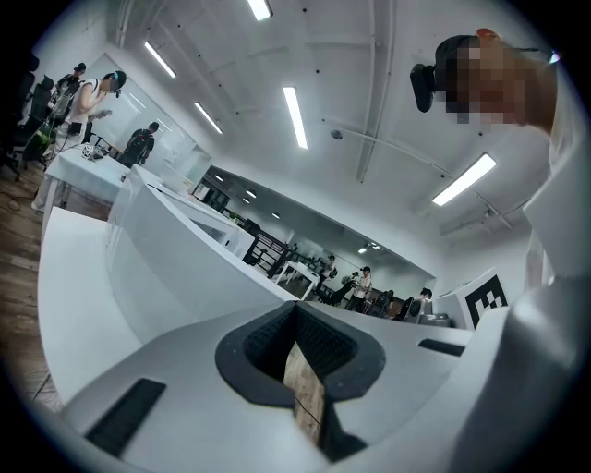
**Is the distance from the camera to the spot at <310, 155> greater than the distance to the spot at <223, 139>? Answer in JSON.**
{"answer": false}

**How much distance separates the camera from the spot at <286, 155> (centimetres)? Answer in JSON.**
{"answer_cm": 392}

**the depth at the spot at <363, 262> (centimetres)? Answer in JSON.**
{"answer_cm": 472}

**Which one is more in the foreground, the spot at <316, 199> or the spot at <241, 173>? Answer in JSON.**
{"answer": "spot at <316, 199>"}

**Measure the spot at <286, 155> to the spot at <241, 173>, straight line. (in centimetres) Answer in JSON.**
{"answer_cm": 165}

